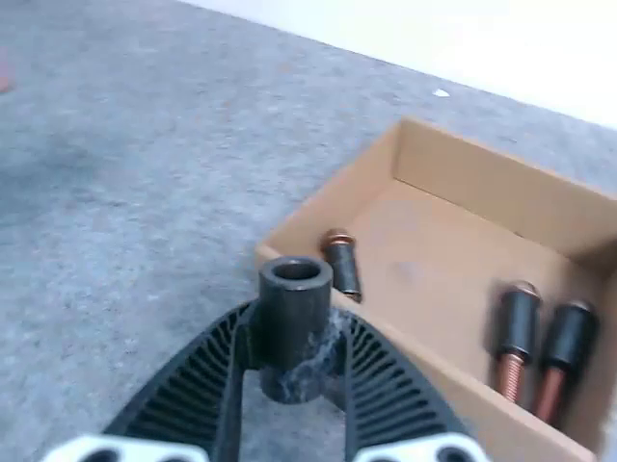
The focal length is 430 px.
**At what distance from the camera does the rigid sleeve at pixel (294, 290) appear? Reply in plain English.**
From where the picture was taken, the rigid sleeve at pixel (294, 290) is about 9.9 cm away.

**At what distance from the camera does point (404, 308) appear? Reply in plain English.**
From where the picture was taken, point (404, 308) is about 24.5 cm away.

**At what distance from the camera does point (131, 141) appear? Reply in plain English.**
From where the picture was taken, point (131, 141) is about 35.1 cm away.

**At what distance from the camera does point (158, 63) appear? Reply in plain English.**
From where the picture was taken, point (158, 63) is about 44.6 cm away.

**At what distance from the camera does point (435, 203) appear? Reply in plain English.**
From where the picture was taken, point (435, 203) is about 30.5 cm away.

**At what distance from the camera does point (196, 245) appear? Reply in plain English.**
From where the picture was taken, point (196, 245) is about 27.5 cm away.

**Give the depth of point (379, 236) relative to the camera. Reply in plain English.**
The estimated depth of point (379, 236) from the camera is 28.2 cm.

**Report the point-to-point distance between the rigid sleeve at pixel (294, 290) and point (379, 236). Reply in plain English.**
A string stretched from the rigid sleeve at pixel (294, 290) to point (379, 236) would measure 18.9 cm.

